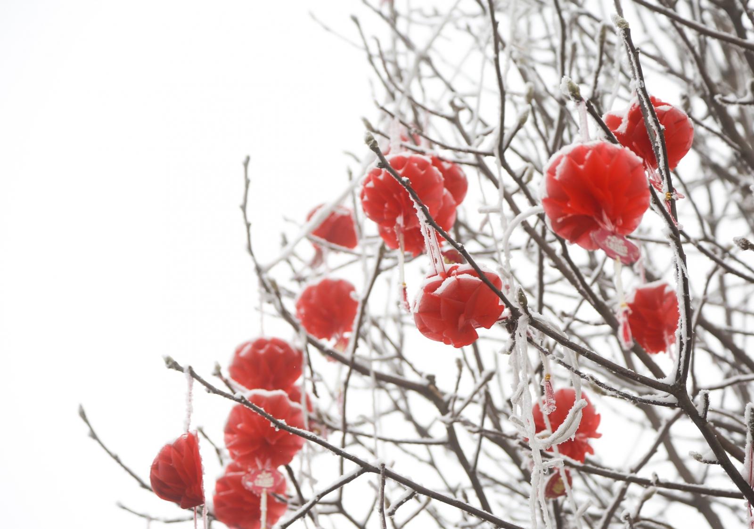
Does the red ornament with snow at (596,197) fit in 5cm of space side to side? Return a boolean. Answer: false
Check the length of the red paper tag at (617,246). In centimetres, please. Number only. Answer: 4.5
Kindly provide the distance between the red paper tag at (617,246) and the red ornament with snow at (596,197). In centimetres, please. Number only. Answer: 4.6
